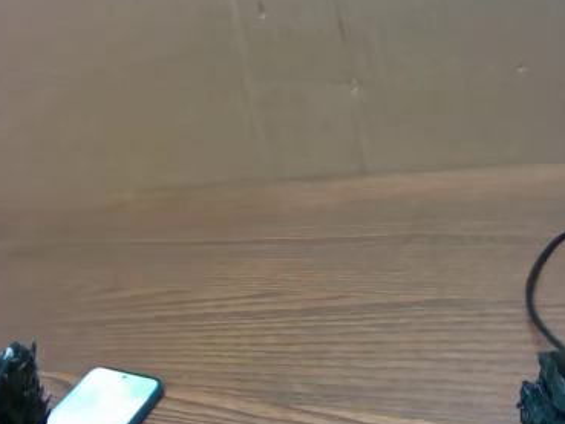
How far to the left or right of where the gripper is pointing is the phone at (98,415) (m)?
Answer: left 0.144
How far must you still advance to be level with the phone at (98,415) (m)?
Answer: 0.183
